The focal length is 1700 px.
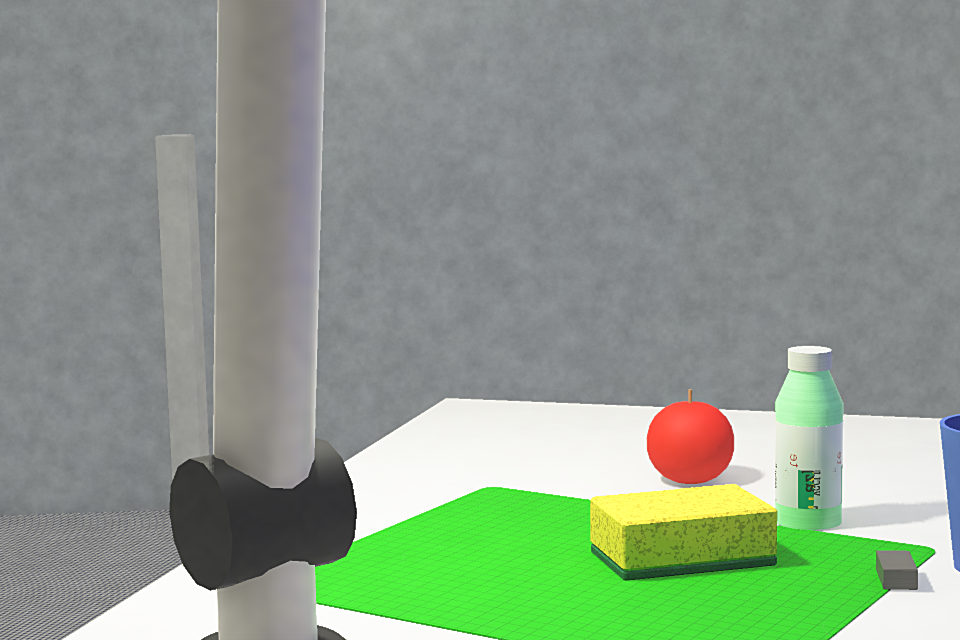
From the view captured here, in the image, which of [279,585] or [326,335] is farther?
[326,335]

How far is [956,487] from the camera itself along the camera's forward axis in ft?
3.549

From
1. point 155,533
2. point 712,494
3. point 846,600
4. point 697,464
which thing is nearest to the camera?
point 846,600

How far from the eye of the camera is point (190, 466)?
0.851m

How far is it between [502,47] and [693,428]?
3.249 metres

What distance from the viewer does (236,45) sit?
79.2 cm

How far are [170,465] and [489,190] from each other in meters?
1.130

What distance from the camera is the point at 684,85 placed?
14.742 ft

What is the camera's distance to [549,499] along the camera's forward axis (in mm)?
1291

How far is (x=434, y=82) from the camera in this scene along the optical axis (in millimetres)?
4455

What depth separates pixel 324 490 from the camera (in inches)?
33.72

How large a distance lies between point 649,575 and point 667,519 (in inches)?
1.49

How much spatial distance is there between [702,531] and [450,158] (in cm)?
344.5

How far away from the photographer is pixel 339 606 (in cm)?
105.0

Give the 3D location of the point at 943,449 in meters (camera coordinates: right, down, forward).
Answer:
(0.297, 0.083, 1.092)

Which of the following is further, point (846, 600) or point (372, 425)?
point (372, 425)

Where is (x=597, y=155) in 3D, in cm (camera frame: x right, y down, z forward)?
(31.1, -43.6, 450.9)
